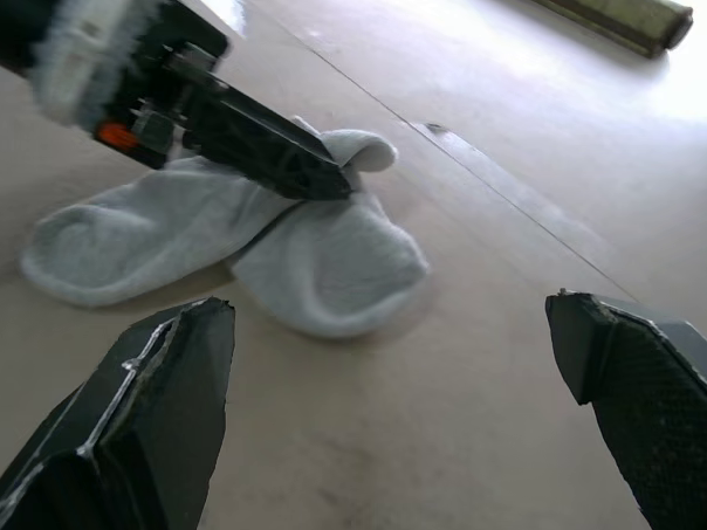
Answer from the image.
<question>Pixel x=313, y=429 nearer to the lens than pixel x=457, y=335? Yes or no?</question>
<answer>yes</answer>
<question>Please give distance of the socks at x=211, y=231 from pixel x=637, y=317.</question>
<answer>17.6 cm</answer>
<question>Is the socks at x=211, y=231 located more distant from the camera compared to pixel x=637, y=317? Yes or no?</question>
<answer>yes</answer>
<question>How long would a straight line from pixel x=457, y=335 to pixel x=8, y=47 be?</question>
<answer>20.0 cm</answer>
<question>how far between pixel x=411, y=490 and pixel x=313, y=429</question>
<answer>4.0 cm</answer>
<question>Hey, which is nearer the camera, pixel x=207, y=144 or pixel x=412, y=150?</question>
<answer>pixel x=207, y=144</answer>
